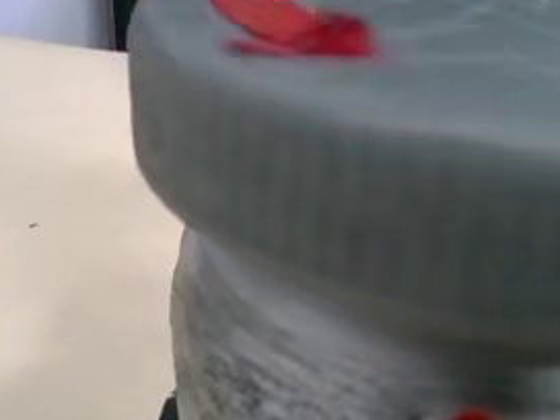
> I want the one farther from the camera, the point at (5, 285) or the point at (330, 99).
The point at (5, 285)
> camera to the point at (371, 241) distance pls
0.053 m
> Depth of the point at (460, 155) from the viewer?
0.050 m
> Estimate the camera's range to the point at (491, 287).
0.051 m
